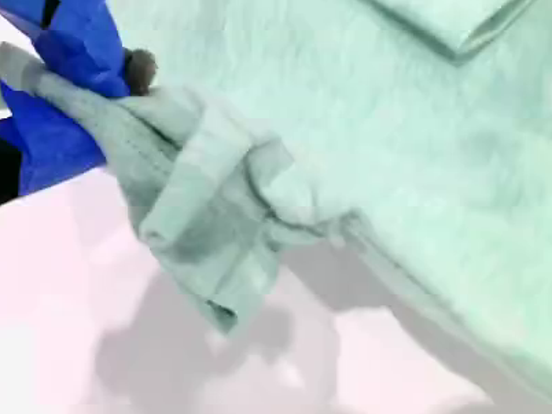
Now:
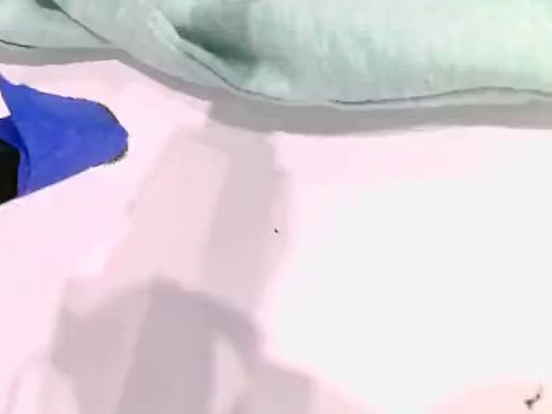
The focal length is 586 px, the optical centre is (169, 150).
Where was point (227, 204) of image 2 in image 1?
out of view
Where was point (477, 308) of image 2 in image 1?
out of view
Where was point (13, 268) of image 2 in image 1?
[425, 387]
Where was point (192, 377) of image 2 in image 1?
out of view
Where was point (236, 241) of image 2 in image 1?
out of view
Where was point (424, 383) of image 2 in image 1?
out of view
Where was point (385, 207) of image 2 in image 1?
out of view
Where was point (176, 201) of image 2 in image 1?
out of view
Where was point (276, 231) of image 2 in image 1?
out of view
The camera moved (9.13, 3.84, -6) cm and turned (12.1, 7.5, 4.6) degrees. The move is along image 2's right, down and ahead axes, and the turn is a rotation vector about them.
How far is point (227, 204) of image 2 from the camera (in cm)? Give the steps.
Same point in image 1: out of view, so can't triangulate
Estimated depth ≈ 15.2 cm
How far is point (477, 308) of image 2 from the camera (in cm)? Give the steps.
Same point in image 1: out of view, so can't triangulate
Estimated depth ≈ 11.6 cm
